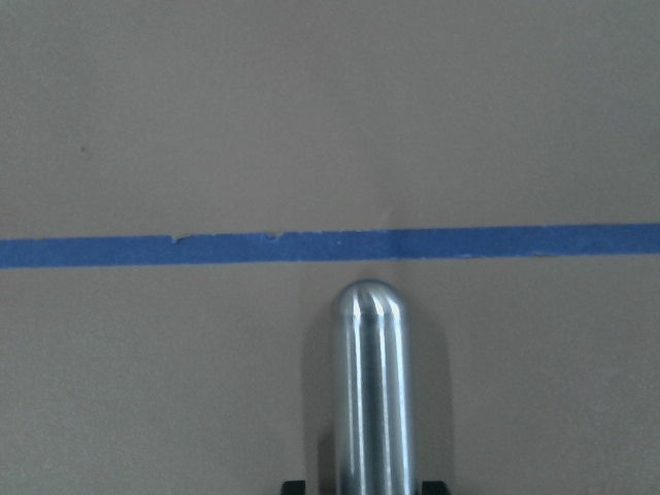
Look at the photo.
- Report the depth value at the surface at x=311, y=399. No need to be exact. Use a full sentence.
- The surface at x=311, y=399 appears at a camera distance of 16 cm.
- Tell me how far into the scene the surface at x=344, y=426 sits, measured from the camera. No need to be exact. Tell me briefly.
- The depth of the surface at x=344, y=426 is 15 cm.
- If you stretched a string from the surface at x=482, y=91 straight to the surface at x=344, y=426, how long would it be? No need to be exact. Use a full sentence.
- The distance separating the surface at x=482, y=91 and the surface at x=344, y=426 is roughly 11 cm.
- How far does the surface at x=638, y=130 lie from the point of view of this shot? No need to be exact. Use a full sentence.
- The surface at x=638, y=130 appears at a camera distance of 15 cm.
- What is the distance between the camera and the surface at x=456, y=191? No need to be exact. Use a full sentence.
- Measured from the camera, the surface at x=456, y=191 is 15 cm away.
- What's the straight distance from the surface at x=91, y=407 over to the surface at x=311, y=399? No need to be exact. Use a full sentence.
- distance from the surface at x=91, y=407 to the surface at x=311, y=399 is roughly 8 cm
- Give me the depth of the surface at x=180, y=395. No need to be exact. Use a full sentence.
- The distance between the camera and the surface at x=180, y=395 comes out to 16 cm.
